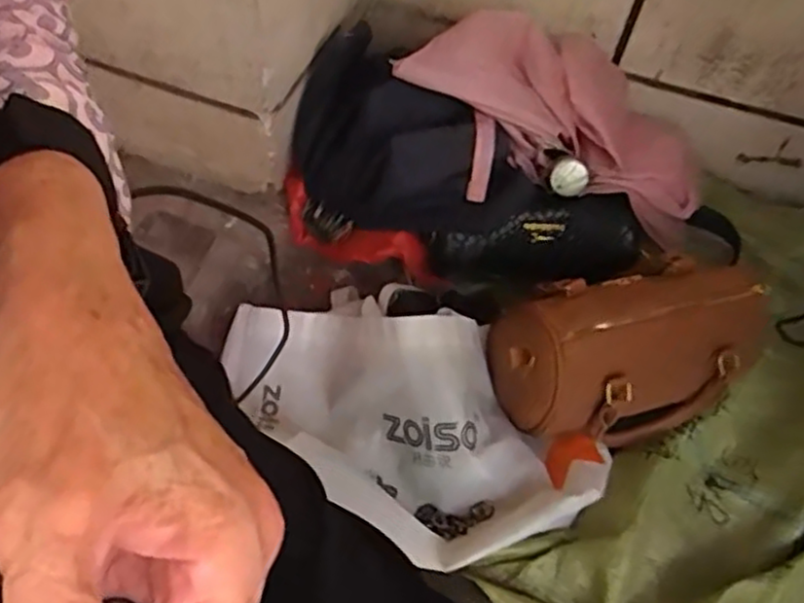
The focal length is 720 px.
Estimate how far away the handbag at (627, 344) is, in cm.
68.2
